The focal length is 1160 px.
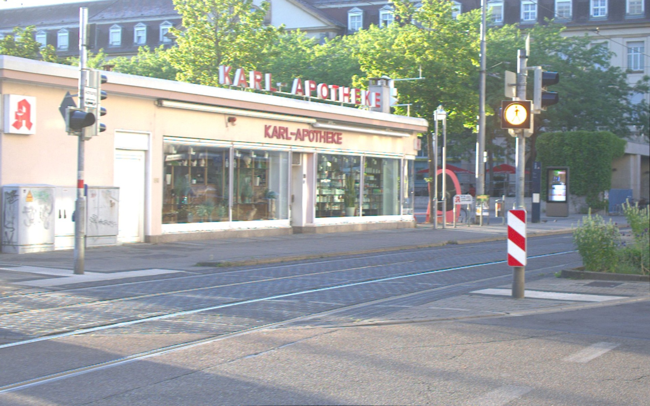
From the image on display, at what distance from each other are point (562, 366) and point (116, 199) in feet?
59.7

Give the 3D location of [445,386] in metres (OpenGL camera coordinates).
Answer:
(0.89, -1.37, -8.49)

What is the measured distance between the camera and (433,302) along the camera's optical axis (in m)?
13.8

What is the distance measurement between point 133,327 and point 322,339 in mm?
1982

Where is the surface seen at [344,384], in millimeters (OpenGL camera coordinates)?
(154, -1335, -8412)

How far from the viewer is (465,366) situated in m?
9.37

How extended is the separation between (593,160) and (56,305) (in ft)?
198

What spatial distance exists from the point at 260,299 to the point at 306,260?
8516 millimetres

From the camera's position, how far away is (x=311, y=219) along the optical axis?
36274 millimetres

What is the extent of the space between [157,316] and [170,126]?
1680 centimetres

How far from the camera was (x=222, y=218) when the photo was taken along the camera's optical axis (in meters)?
31.2

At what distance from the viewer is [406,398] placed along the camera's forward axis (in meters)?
7.92

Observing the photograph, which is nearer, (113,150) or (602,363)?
(602,363)

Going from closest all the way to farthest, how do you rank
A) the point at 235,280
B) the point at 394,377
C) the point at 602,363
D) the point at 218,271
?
the point at 394,377, the point at 602,363, the point at 235,280, the point at 218,271

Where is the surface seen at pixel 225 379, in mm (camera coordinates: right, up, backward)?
(-705, -1304, -8455)

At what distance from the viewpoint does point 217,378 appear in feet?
27.8

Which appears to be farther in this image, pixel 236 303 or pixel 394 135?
pixel 394 135

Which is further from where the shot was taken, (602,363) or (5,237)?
(5,237)

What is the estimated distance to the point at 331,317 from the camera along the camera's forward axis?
1241 cm

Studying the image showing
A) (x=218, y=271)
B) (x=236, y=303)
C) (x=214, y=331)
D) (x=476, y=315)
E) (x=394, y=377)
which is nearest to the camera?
(x=394, y=377)

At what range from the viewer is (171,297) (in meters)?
14.4

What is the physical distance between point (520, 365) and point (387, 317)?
2927 millimetres

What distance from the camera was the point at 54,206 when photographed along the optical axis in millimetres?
24448
